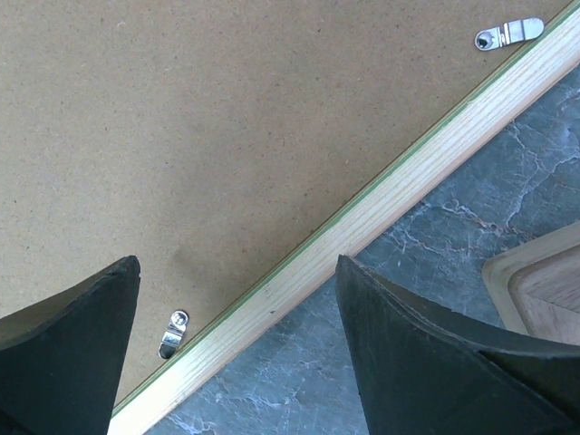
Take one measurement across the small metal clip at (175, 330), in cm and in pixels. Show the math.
Real size ≈ 2.4 cm
Edges: (164, 359), (183, 311)
Apparent size = √((183 - 164)² + (359 - 311)²) = 52 px
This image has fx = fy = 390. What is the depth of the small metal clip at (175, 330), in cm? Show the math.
Distance = focal length · real size / apparent size = 390 · 2.4 / 52 = 18.0 cm
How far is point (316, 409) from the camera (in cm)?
18.4
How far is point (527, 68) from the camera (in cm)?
13.6
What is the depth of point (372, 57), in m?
0.15
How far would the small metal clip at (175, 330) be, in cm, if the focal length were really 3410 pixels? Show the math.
Distance = focal length · real size / apparent size = 3410 · 2.4 / 52 = 157.4 cm
